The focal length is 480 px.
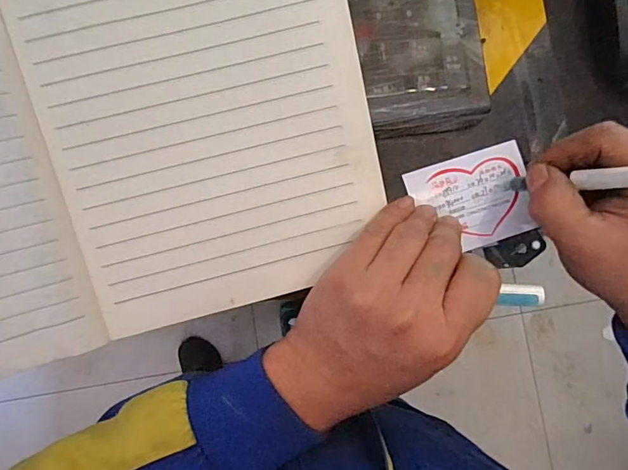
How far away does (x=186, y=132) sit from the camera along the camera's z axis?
26.5 centimetres

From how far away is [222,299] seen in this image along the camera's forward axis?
0.28 m

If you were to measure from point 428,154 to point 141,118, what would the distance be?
0.566 ft

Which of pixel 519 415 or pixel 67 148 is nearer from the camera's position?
pixel 67 148

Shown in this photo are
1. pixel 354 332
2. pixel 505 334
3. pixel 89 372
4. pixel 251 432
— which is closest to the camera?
pixel 354 332

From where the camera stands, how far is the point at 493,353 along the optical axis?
1.52 metres

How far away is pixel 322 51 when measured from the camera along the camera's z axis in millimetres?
256

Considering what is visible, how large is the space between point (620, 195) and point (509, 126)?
8.3 centimetres

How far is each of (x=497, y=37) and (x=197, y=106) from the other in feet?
0.65

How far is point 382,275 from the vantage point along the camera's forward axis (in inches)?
9.35

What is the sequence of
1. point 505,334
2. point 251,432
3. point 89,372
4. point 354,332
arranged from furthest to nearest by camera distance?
point 505,334, point 89,372, point 251,432, point 354,332

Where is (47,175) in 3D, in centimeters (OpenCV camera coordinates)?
(-14.0, -3.1, 25.1)

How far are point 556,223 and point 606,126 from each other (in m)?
0.06

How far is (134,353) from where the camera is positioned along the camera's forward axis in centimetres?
138.9

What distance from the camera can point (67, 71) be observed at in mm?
246

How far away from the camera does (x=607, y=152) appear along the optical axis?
0.24 meters

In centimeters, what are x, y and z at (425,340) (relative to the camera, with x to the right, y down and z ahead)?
(5.4, 5.1, 22.8)

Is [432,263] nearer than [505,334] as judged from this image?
Yes

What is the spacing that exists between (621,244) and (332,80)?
17.4cm

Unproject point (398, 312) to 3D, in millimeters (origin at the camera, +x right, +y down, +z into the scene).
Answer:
(41, 37, 229)

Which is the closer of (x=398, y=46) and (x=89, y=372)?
(x=398, y=46)

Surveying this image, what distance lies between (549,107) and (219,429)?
0.28 m

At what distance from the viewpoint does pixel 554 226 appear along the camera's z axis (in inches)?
9.96
